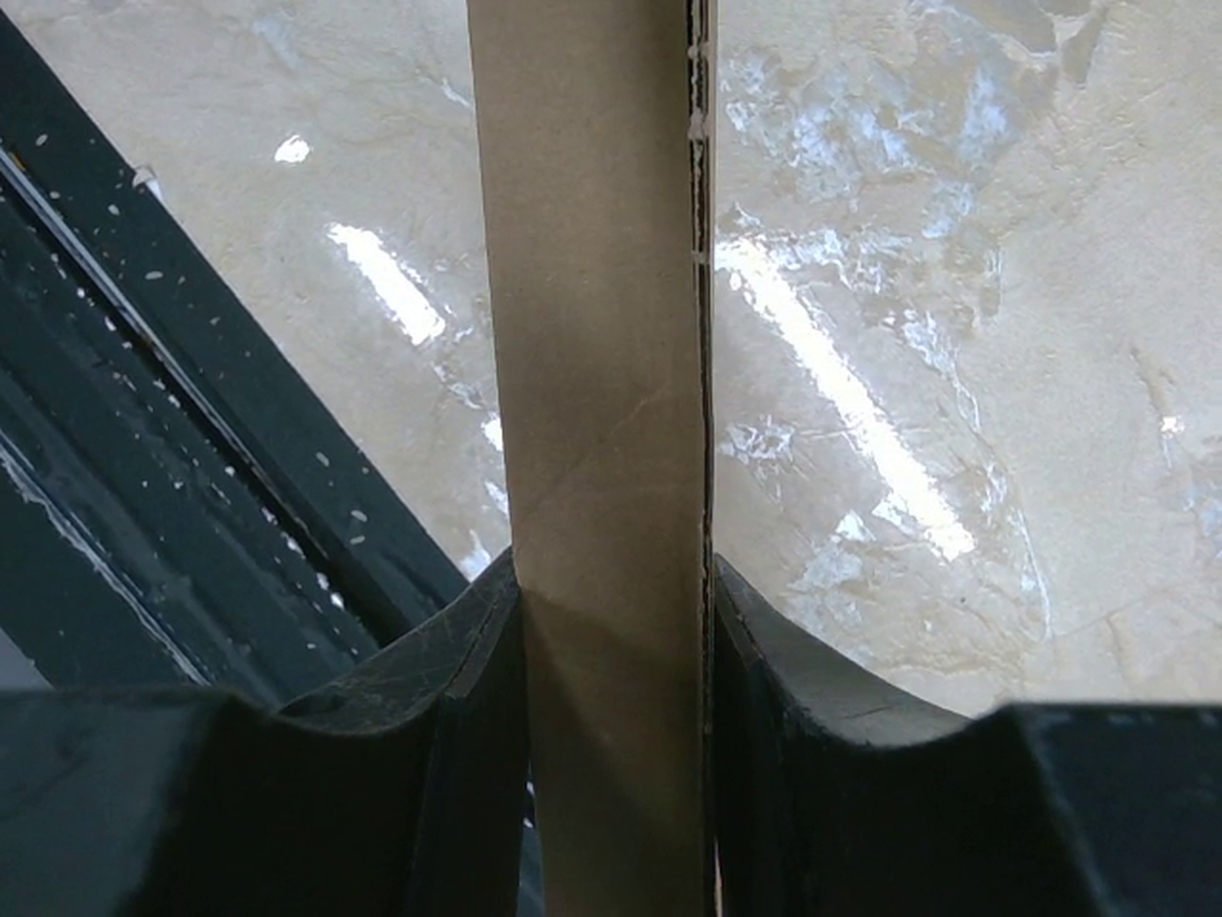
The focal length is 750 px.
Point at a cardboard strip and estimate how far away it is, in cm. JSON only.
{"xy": [592, 86], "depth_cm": 10.1}
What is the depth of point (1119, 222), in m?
0.249
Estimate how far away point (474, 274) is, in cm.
26.1
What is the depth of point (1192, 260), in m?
0.249
